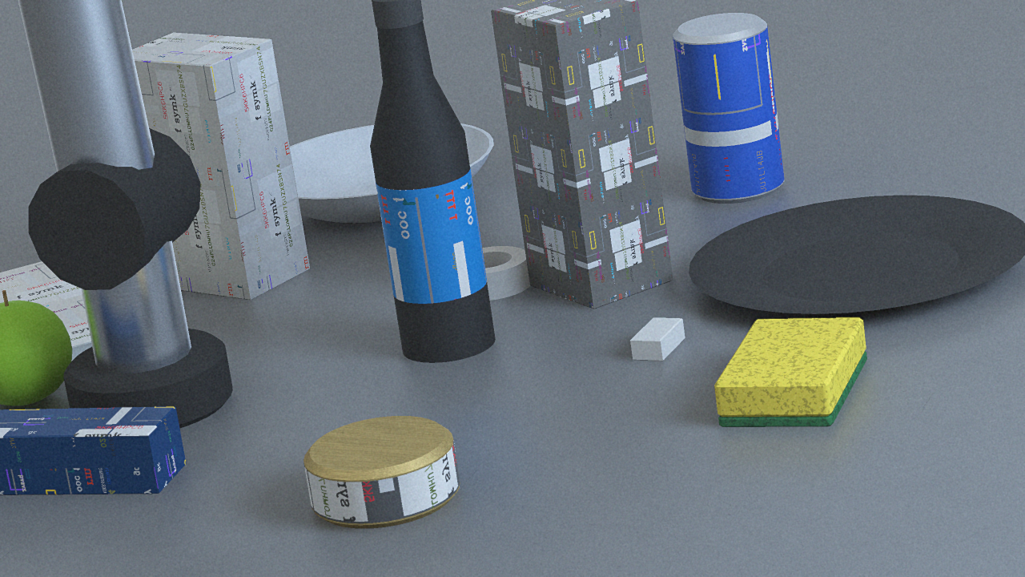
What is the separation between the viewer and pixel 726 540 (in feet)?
5.253

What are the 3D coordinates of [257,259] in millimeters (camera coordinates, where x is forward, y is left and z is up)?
(2074, 174, 20)

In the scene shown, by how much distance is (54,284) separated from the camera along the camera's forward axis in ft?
6.991

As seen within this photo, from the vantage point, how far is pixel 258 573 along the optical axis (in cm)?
164.3

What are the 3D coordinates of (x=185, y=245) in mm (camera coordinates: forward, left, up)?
(2094, 226, 30)

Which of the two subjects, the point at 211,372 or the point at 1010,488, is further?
the point at 211,372

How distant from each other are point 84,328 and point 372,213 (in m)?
0.242

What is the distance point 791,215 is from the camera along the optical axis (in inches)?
80.50

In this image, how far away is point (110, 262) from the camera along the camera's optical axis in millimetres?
1826

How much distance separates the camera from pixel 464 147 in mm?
1884

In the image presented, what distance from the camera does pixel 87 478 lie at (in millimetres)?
1778

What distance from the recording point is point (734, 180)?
2118mm

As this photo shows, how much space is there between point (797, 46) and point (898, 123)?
0.254 m

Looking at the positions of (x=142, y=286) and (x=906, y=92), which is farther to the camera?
(x=906, y=92)

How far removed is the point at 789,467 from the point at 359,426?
24.6 centimetres

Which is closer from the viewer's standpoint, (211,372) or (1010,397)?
(1010,397)

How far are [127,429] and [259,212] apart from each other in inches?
13.17
